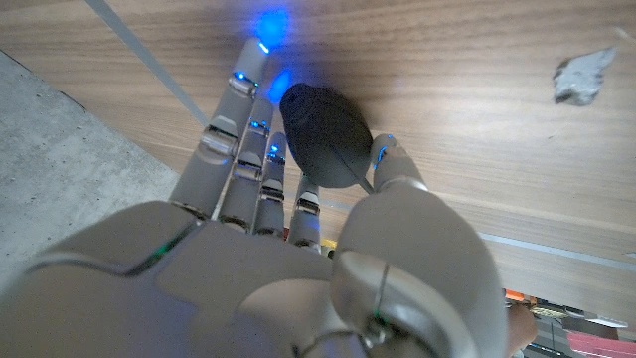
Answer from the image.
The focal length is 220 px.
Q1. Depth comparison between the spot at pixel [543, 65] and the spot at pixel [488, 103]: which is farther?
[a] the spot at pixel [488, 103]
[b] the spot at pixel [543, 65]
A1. a

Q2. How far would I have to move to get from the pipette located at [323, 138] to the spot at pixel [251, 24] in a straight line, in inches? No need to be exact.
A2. 3 inches

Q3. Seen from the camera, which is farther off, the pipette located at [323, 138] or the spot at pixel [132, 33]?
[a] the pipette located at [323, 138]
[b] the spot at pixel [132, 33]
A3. b

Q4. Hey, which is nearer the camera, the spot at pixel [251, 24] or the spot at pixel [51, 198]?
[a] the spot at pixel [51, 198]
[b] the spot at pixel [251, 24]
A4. b

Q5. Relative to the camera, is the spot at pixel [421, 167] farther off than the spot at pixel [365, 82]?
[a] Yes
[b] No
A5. a

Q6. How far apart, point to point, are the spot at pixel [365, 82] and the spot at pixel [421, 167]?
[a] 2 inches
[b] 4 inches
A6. b

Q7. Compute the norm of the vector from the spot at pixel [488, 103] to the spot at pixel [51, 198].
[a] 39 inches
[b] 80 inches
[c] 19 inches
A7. c

